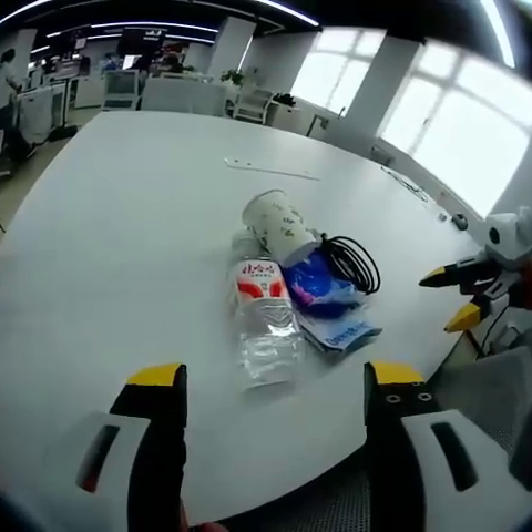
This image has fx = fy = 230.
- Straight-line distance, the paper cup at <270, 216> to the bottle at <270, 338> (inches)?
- 5 inches.
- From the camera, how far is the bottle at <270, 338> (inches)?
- 8 inches.
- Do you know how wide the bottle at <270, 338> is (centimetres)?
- 5 centimetres.
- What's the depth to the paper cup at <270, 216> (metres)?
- 0.26 metres.
